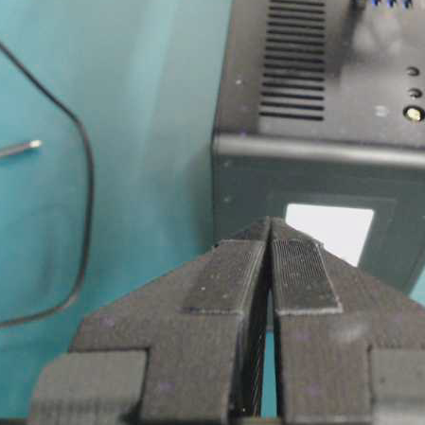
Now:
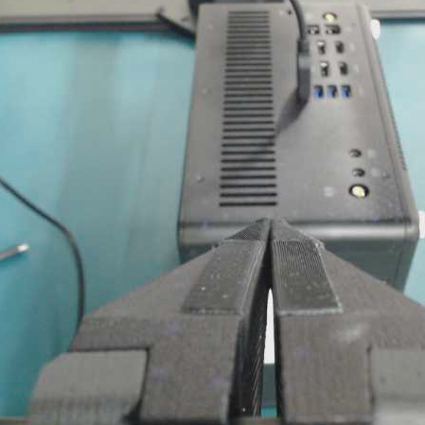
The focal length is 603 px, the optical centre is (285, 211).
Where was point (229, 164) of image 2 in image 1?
[272, 70]
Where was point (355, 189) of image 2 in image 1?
[410, 111]
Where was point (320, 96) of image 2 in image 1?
[376, 3]
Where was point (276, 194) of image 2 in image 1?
[323, 108]
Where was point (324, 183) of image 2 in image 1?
[376, 101]
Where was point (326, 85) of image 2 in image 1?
out of view
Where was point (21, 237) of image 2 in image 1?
[33, 132]
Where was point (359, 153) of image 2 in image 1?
[417, 72]
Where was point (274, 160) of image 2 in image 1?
[323, 70]
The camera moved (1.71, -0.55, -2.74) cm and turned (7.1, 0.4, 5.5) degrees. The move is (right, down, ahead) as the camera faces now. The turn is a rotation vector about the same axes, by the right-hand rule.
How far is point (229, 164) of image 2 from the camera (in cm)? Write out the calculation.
Same point in image 1: (272, 70)
Lens distortion: small
Corrected for the turn = (272, 70) rotated by (-7.1, -0.4, -5.5) degrees = (258, 149)
Parallax in x = 258 − 229 = 29 px
Pixels from centre = 258 − 285 = -27 px
Depth = (focal length × move right − pixels from centre × move ahead) / parallax = (603 × 1.71 − (-27) × (-2.74)) / 29 = (1031.13 − 73.98) / 29 = 957.15 / 29 = 33.0 cm
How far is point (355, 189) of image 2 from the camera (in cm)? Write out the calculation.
Same point in image 1: (410, 111)
Lens distortion: small
Corrected for the turn = (410, 111) rotated by (-7.1, -0.4, -5.5) degrees = (397, 175)
Parallax in x = 397 − 355 = 42 px
Pixels from centre = 397 − 285 = 112 px
Depth = (focal length × move right − pixels from centre × move ahead) / parallax = (603 × 1.71 − 112 × (-2.74)) / 42 = (1031.13 − (-306.88)) / 42 = 1338.01 / 42 = 31.9 cm
